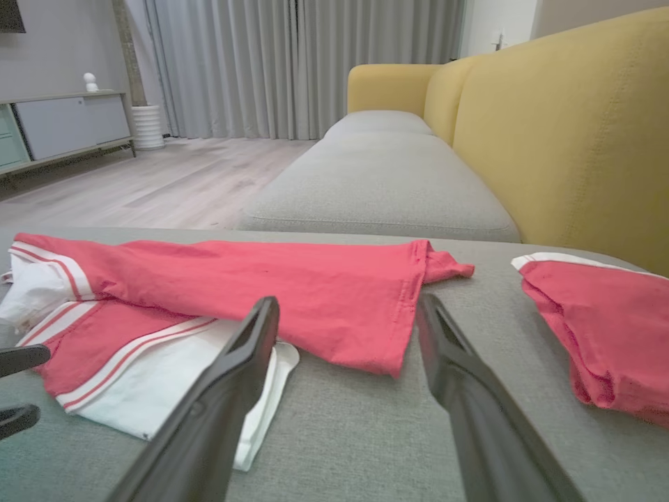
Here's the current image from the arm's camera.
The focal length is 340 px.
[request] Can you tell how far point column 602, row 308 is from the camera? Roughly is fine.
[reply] 23 centimetres.
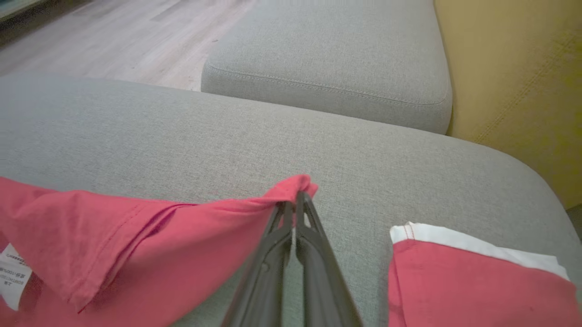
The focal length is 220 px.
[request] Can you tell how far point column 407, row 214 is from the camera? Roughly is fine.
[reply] 23 centimetres.
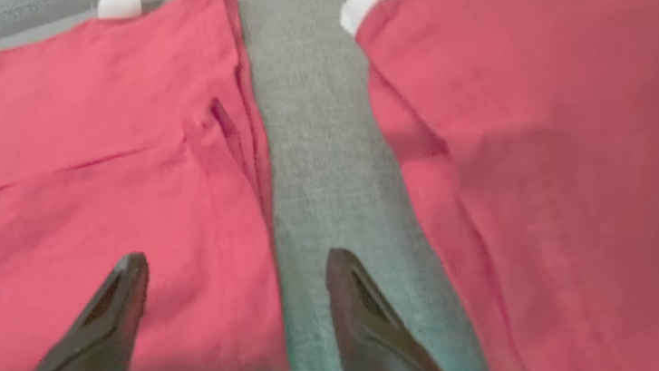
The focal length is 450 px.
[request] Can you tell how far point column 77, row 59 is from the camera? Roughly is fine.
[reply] 22 centimetres.
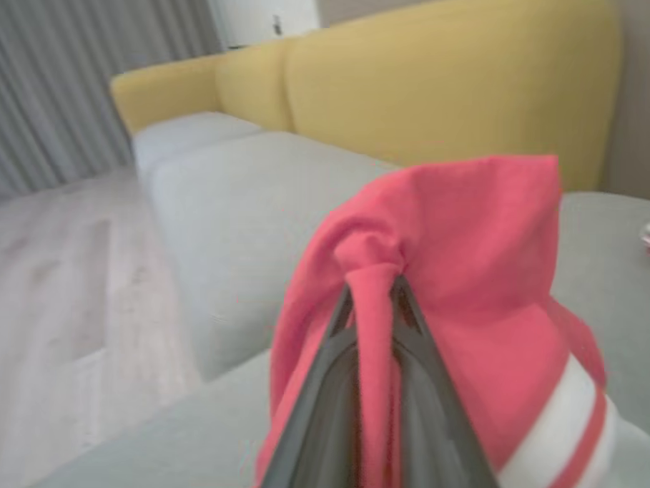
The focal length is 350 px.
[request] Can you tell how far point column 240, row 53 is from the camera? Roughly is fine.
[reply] 189 centimetres.
